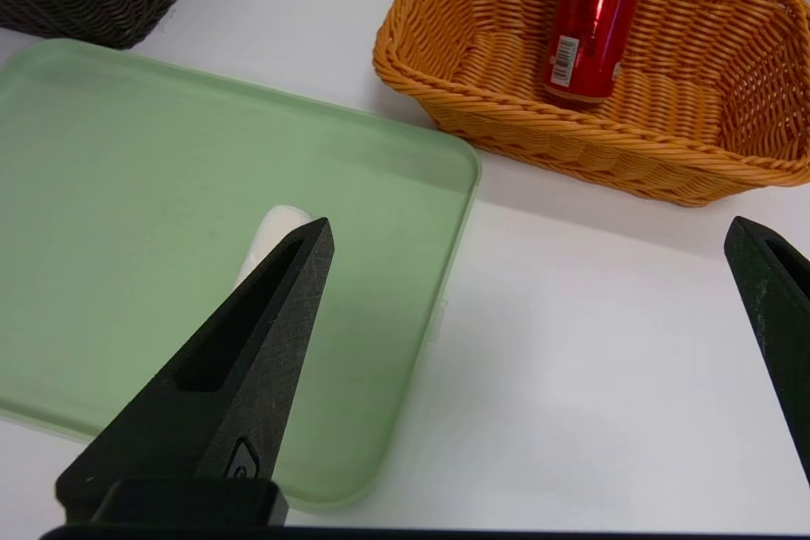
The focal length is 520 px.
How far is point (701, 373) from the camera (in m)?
0.34
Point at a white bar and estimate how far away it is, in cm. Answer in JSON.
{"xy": [275, 219], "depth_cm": 29.9}
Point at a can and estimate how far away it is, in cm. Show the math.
Location: (595, 30)
Opposite edges: (554, 20), (627, 39)
Apparent size = sqrt((627 - 554)^2 + (39 - 20)^2) = 75 px
True size ≈ 5.5 cm
Depth = focal length * true size / apparent size = 520 * 5.5 / 75 = 38.1 cm
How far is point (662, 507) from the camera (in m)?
0.30
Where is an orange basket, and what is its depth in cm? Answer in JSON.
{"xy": [606, 142], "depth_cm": 31.6}
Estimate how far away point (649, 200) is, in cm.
40.1
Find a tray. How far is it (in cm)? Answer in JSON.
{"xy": [129, 205], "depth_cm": 36.1}
